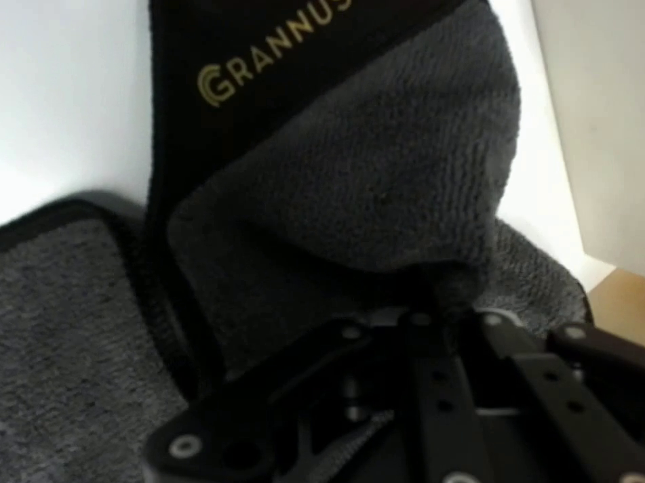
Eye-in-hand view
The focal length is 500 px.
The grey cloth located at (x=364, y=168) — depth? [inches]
5.3

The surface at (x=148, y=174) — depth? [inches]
5.7

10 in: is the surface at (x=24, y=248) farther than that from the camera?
no

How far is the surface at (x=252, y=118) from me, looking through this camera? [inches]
5.5

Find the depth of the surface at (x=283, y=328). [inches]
5.6

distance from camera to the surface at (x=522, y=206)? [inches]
7.6

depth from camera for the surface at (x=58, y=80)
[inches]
5.2

